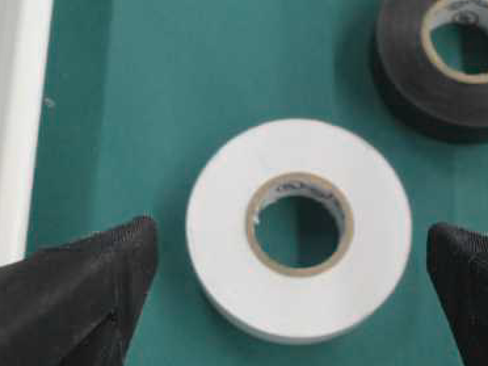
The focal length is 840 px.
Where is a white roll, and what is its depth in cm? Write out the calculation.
Location: (282, 158)
Endpoints: (199, 280), (400, 179)
Size in pixels = sqrt((400 - 199)^2 + (280 - 179)^2) = 225 px
Actual size: about 7.6 cm
Distance = focal length * actual size / size in pixels = 840 * 7.6 / 225 = 28.4 cm
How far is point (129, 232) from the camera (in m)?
0.15
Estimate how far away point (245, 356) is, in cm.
28.1
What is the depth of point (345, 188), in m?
0.28
